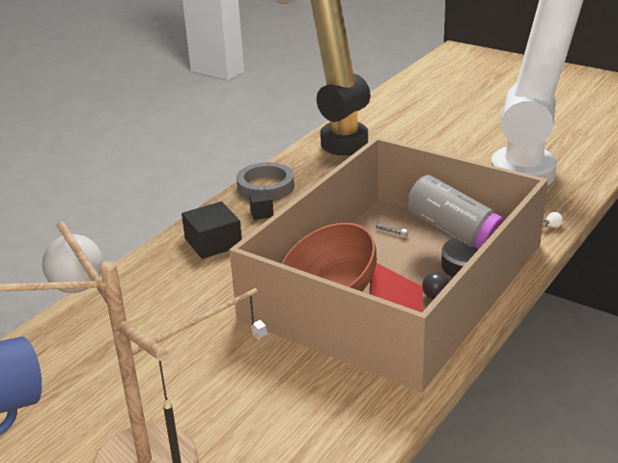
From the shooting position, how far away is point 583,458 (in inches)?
74.97

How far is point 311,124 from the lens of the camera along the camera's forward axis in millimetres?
3339

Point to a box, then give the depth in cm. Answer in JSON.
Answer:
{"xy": [211, 229], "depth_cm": 142.1}

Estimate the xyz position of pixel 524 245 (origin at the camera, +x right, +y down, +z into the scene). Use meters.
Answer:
(0.325, 0.021, 1.362)

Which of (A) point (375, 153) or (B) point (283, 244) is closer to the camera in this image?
(B) point (283, 244)

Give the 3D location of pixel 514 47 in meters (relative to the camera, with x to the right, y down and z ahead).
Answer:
(0.483, -0.433, 2.129)

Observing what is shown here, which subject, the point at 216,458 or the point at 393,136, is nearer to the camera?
the point at 216,458

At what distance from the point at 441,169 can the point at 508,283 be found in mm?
228

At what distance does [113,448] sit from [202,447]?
0.105 meters

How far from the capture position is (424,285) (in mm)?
1305

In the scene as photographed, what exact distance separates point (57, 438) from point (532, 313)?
4.947ft

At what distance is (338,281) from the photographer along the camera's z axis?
51.21 inches

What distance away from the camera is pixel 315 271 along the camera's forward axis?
4.350 ft

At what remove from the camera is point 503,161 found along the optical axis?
5.262ft

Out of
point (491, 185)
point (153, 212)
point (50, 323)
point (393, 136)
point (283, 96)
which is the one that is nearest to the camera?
point (50, 323)

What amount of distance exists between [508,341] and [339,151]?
0.801 metres

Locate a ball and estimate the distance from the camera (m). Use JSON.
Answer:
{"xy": [69, 263], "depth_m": 0.988}

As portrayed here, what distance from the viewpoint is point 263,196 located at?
1532mm

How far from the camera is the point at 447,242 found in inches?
54.44
